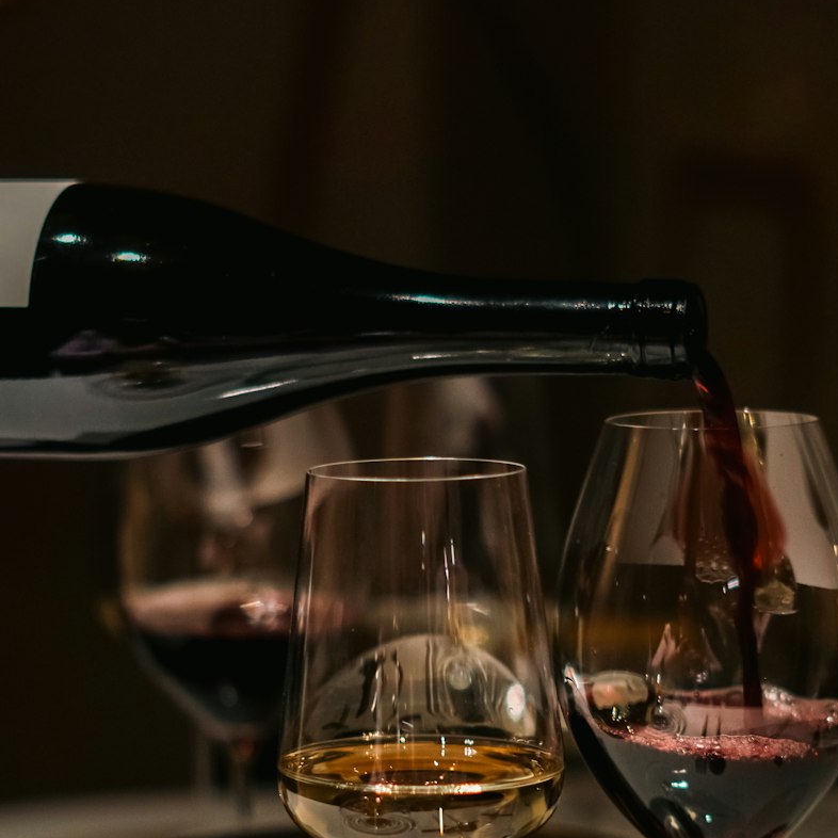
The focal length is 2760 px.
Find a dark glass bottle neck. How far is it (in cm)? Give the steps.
Position in the image: (325, 290)
Edge pixels: (42, 256), (704, 333)
Size in the image = √((704 − 42)² + (333 − 256)²) = 666 px
Real size ≈ 21.5 cm
Distance from the camera = focal length × real size / size in the image = 2760 × 21.5 / 666 = 89.1 cm
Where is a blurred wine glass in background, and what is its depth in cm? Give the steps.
Position in the image: (221, 575)
Edge pixels: (237, 811), (240, 434)
Size in the image = √((240 − 237)² + (811 − 434)²) = 377 px
Real size ≈ 14.9 cm
Distance from the camera = focal length × real size / size in the image = 2760 × 14.9 / 377 = 109.1 cm
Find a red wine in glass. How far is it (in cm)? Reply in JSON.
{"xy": [718, 720], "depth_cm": 79.1}
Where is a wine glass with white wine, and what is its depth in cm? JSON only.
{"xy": [419, 771], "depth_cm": 76.7}
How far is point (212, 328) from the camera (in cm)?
91.0
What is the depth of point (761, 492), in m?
0.793
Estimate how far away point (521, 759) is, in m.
0.772
